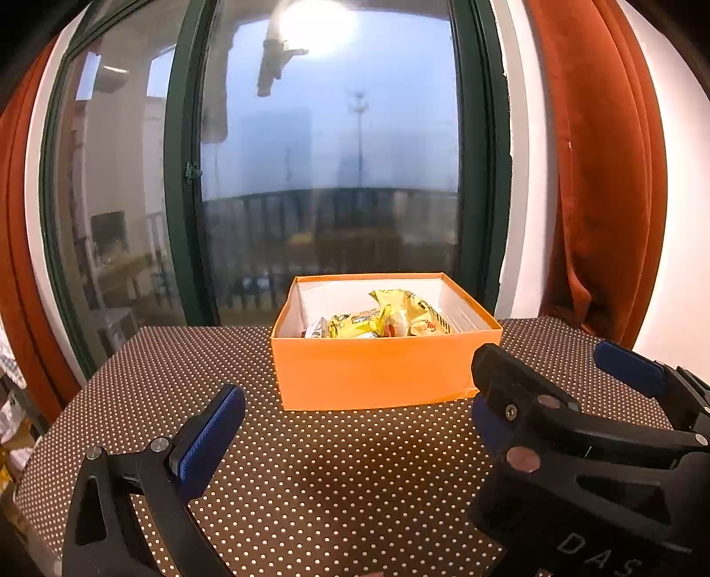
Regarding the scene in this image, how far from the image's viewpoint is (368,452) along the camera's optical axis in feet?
0.941

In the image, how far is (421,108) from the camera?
0.551 metres

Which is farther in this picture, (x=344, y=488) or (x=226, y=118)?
(x=226, y=118)

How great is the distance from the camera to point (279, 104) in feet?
1.746

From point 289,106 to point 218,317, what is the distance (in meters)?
0.642

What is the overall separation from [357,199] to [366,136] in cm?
17.0

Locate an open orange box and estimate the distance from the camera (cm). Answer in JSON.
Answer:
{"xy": [377, 373], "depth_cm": 32.0}

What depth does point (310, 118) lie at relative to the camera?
55.7 cm

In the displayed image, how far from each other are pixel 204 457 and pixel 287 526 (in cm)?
20.3

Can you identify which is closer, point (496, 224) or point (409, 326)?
point (409, 326)

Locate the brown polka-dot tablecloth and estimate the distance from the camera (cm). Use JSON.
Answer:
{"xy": [333, 479], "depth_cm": 25.3}

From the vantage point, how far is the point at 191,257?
61.8 cm

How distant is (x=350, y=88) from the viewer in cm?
52.4

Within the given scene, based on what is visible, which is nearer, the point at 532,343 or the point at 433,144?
the point at 532,343

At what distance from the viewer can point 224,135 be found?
1.810 feet

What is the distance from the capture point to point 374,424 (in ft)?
1.081

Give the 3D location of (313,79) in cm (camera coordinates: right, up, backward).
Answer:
(-11.6, 58.9, -50.8)

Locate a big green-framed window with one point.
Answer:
[328,155]

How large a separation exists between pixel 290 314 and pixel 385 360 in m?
0.176

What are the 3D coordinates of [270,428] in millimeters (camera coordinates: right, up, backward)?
(-114, -154, -317)
